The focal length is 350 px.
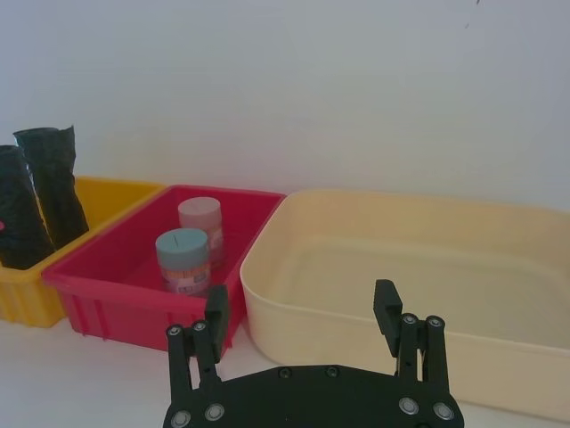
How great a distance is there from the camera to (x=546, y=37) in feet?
1.216

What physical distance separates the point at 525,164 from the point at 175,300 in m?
0.440

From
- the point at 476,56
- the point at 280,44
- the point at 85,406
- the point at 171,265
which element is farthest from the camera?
the point at 280,44

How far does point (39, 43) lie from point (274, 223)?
506 millimetres

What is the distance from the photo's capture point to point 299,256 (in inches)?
18.26

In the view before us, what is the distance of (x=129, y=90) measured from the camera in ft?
1.847

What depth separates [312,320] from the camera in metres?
0.266

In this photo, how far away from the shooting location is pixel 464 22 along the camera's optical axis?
15.20 inches

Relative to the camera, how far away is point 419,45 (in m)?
0.411

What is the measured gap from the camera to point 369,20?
415 millimetres

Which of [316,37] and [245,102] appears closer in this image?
[316,37]

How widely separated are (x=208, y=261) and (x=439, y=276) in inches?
10.63

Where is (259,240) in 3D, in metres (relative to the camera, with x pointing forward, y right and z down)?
(0.355, -0.027, 0.027)

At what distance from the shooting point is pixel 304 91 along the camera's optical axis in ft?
1.577

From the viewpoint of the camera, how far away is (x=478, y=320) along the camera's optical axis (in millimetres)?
353

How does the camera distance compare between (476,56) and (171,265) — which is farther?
(476,56)

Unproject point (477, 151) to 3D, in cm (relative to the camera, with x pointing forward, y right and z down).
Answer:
(44.6, 24.5, -8.1)

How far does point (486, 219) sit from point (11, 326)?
0.558 metres

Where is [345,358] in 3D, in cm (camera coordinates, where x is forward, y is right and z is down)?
(27.5, 4.6, 11.4)

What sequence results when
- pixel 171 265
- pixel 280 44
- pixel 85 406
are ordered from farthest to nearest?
pixel 280 44
pixel 171 265
pixel 85 406

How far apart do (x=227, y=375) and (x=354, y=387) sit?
22.4 cm

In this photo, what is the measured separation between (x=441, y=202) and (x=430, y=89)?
0.475 feet

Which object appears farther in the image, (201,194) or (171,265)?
(201,194)
